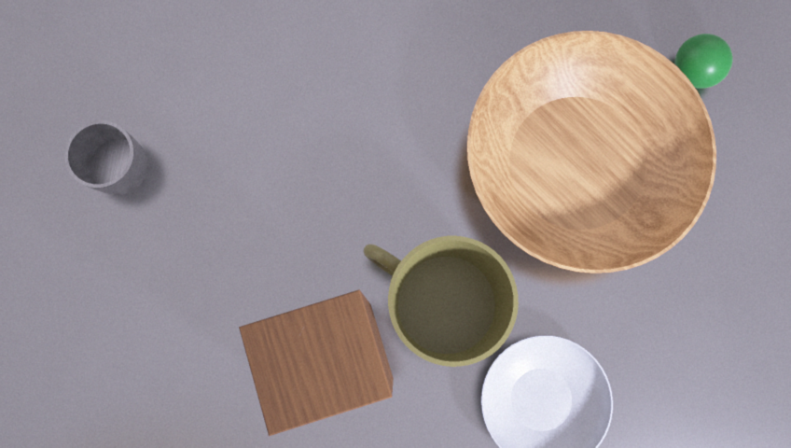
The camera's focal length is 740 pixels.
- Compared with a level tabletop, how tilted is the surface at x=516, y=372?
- 21 degrees
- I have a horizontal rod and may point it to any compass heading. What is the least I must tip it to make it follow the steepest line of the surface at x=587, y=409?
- 28 degrees
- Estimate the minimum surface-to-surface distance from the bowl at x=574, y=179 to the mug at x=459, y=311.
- 1.9 cm
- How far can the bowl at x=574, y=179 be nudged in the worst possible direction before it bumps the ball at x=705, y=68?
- 2.1 cm
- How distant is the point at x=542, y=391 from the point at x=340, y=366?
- 23.3 cm
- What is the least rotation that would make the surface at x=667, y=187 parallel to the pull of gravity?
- 49 degrees
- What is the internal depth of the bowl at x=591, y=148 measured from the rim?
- 4.3 cm
